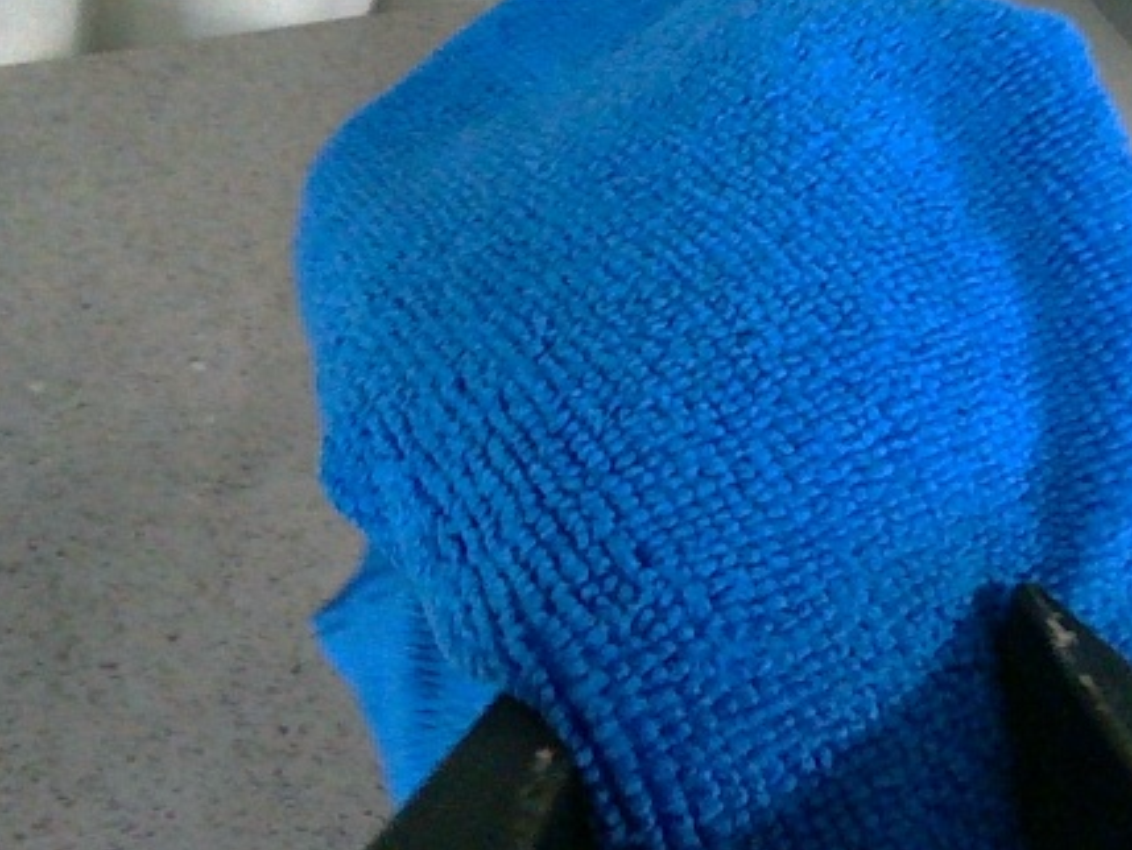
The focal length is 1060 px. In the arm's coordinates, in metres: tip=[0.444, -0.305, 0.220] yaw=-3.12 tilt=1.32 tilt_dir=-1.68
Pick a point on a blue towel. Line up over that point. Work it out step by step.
Blue towel: pixel (761, 320)
Going straight down, the gripper lands at: (796, 625)
Gap right in the image ≈ -0.014 m
Gap up in the image ≈ 0.018 m
Image right, in the arm's axes = (cos(yaw), sin(yaw)) = (cos(-3.12), sin(-3.12)) = (-1.000, -0.022)
Image up, in the arm's axes = (-sin(yaw), cos(yaw)) = (0.022, -1.000)
Move = gap right · image right + gap up · image up = -0.014 · (-1.000, -0.022) + 0.018 · (0.022, -1.000) = (0.014, -0.018) m
New position = tip + move = (0.444, -0.305) + (0.014, -0.018) = (0.458, -0.323) m
Distance to move = √(0.014² + (-0.018)²) = 0.023 m
Lined up before moving (within 0.02 m)? 0.023 ≥ 0.02, so no
